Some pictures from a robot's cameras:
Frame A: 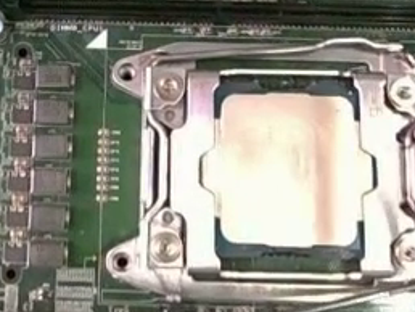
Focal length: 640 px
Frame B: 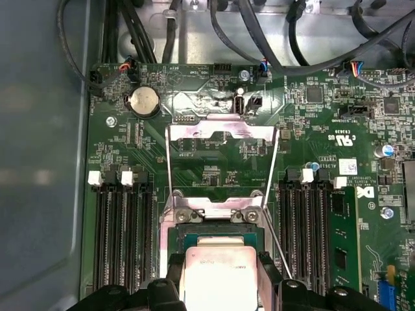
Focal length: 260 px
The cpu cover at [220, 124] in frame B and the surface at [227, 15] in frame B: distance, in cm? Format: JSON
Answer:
{"result_cm": 12.2}
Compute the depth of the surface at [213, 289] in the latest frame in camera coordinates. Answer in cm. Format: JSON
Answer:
{"result_cm": 14.4}
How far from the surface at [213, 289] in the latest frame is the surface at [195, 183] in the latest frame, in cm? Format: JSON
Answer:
{"result_cm": 6.7}
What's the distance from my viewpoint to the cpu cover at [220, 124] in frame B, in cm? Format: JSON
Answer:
{"result_cm": 13.5}
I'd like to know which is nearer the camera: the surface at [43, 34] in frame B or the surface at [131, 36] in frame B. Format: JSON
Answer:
{"result": "surface at [43, 34] in frame B"}
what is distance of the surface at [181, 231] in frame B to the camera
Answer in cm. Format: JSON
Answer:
{"result_cm": 16.1}
